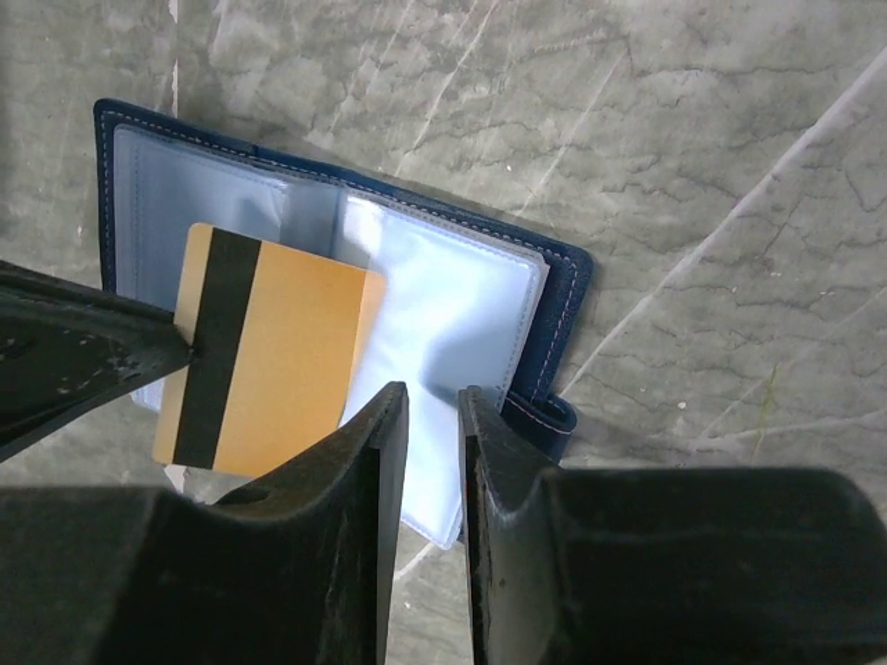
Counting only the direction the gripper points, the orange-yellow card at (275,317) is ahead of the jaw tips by 20 millimetres.
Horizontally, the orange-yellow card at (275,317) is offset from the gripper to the left.
